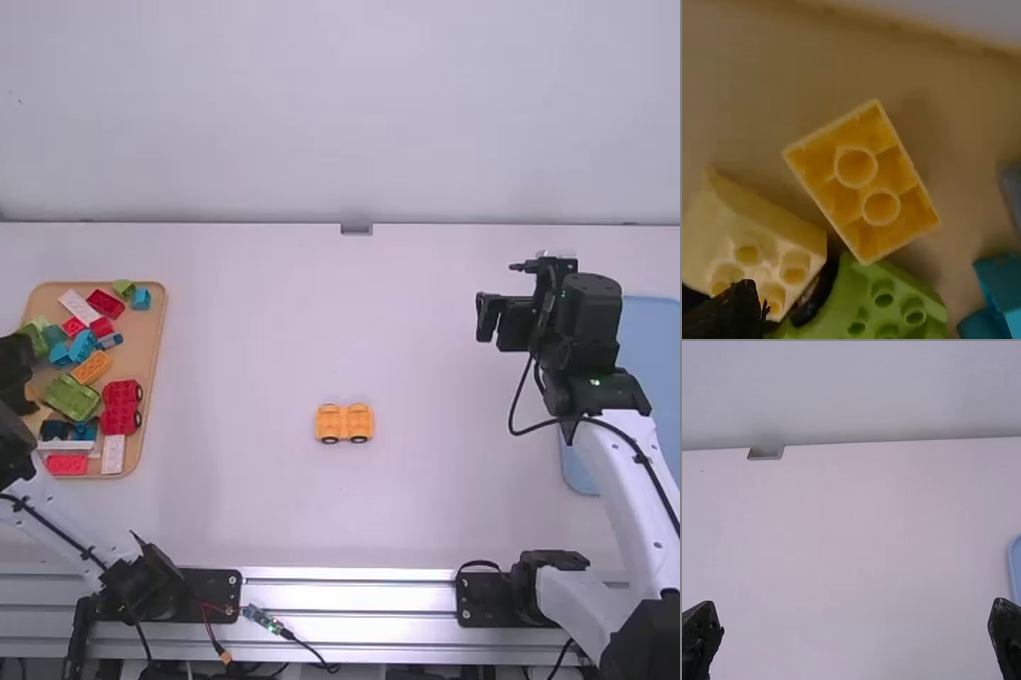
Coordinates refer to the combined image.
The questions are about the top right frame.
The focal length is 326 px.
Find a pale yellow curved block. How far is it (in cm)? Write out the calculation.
Pixel: (747, 244)
Endpoints: (682, 217), (805, 286)
Apparent span = √((805 - 682)² + (286 - 217)²) = 141 px
Actual span ≈ 4.9 cm
Distance from the camera = focal length × actual span / apparent span = 326 × 4.9 / 141 = 11.3 cm
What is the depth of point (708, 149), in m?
0.112
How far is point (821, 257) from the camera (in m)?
0.118
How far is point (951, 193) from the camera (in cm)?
13.7
